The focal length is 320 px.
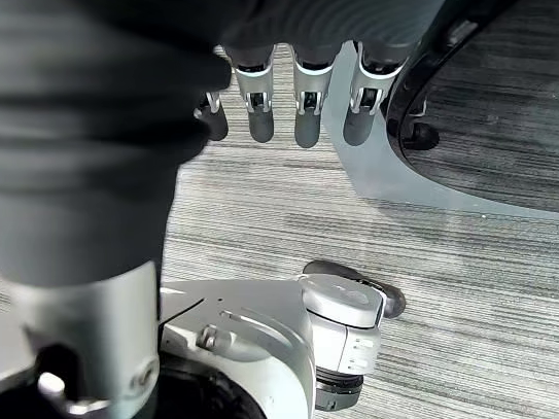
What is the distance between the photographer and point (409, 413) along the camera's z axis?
0.543 m

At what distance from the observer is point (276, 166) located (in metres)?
0.667

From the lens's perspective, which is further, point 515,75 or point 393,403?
point 393,403

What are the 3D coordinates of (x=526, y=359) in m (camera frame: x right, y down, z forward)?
(0.382, 0.232, 0.495)

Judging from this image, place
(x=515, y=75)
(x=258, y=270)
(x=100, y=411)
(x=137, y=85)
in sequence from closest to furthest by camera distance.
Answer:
(x=137, y=85)
(x=100, y=411)
(x=515, y=75)
(x=258, y=270)

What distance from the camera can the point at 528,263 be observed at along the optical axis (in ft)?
1.657

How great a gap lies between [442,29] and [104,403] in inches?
7.13

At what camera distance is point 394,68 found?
12.1 cm

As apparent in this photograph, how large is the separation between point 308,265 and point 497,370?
0.343 metres

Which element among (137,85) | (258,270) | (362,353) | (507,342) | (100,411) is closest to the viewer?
(137,85)

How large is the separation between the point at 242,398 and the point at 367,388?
1.782 feet

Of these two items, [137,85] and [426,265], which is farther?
[426,265]

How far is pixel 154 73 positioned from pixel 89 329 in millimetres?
52

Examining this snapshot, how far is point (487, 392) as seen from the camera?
509 mm

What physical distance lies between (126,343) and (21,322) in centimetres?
2.3

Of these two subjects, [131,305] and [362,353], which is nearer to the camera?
[131,305]

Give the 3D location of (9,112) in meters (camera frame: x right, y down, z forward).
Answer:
(-0.039, -0.014, 0.047)

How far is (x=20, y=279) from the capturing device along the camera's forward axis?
62 mm

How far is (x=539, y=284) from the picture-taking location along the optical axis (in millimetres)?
497

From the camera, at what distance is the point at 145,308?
0.074 m

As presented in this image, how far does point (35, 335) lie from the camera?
68 millimetres

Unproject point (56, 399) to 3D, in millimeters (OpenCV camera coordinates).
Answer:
(-48, 41, 69)

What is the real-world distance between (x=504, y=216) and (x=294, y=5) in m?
0.581
